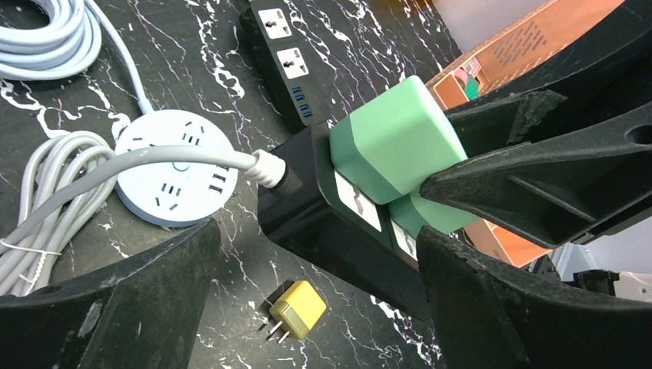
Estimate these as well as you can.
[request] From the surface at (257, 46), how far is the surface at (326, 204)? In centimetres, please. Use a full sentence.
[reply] From the surface at (257, 46) to the surface at (326, 204) it is 33.1 cm.
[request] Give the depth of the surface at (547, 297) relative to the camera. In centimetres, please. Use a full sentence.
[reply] From where the picture was taken, the surface at (547, 297) is about 6.6 cm away.
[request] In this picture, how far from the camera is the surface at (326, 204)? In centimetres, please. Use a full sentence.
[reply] Measured from the camera, the surface at (326, 204) is 12.2 cm away.
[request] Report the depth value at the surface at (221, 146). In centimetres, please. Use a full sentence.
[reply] Measured from the camera, the surface at (221, 146) is 33.0 cm away.
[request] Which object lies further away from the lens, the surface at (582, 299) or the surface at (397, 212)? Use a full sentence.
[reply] In terms of distance to the camera, between the surface at (582, 299) and the surface at (397, 212) the larger belongs to the surface at (397, 212).
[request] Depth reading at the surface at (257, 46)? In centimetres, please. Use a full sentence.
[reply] The surface at (257, 46) appears at a camera distance of 39.3 cm.
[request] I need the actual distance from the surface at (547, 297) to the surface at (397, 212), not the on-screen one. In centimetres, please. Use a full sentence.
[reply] The vector from the surface at (547, 297) to the surface at (397, 212) has a length of 9.8 cm.
